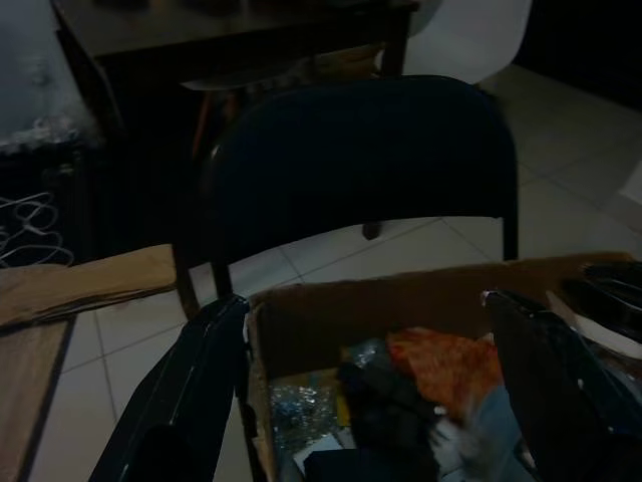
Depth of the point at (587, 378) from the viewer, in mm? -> Around 70 mm.
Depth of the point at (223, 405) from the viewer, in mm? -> Around 86 mm.
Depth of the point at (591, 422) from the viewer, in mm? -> Around 65 mm.
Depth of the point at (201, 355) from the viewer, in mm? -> Around 78 mm.
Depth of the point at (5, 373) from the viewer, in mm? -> Around 211 mm.
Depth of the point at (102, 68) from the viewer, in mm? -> Around 623 mm.
